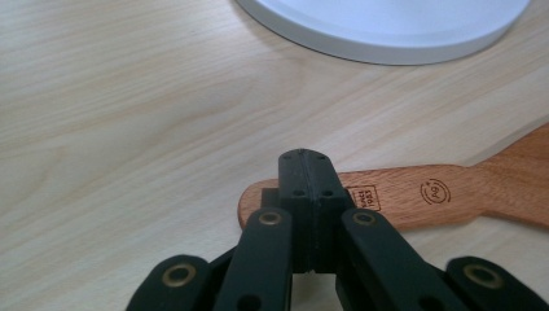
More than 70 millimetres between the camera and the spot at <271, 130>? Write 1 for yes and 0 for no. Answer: 1
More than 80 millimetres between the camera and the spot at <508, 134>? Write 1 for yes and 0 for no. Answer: 1
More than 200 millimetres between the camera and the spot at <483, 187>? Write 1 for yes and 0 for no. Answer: 0
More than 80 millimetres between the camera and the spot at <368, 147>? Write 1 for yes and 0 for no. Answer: 1
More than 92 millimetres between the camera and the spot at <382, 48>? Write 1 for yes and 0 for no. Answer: 1
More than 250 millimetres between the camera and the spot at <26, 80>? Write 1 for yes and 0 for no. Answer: 0
